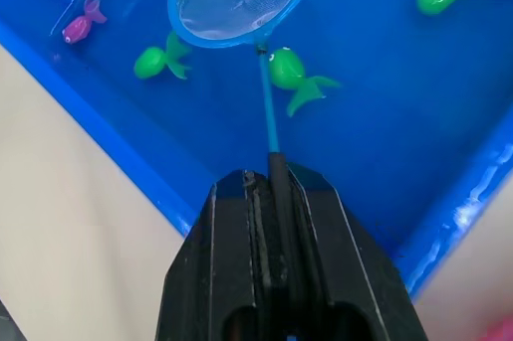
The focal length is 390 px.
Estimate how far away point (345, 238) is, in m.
0.064
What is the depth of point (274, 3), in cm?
16.7
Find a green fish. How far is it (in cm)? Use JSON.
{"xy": [286, 69], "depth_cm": 18.8}
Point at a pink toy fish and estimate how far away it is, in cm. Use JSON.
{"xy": [79, 29], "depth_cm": 26.5}
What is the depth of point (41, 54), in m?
0.221
